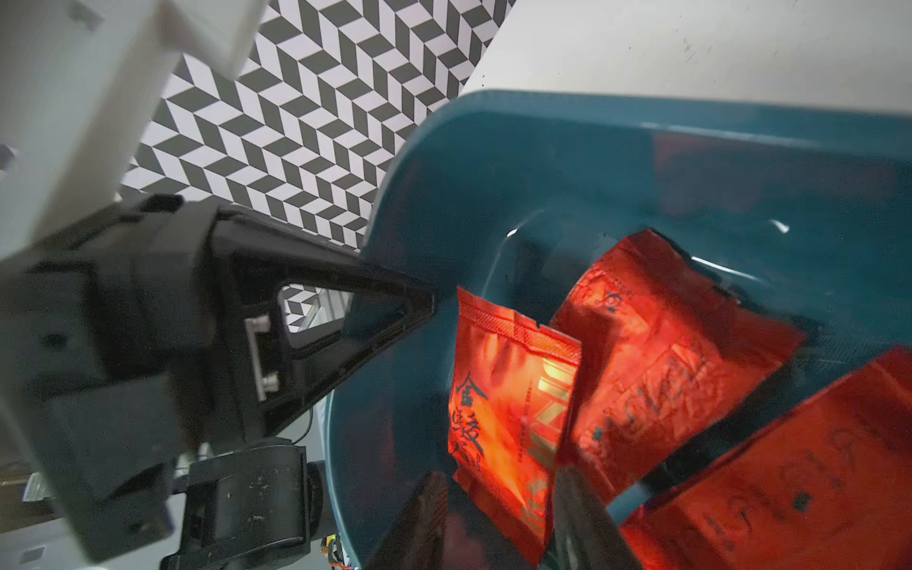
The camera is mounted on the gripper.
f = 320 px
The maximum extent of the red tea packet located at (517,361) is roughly 88 mm.
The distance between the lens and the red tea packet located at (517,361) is 118 mm.
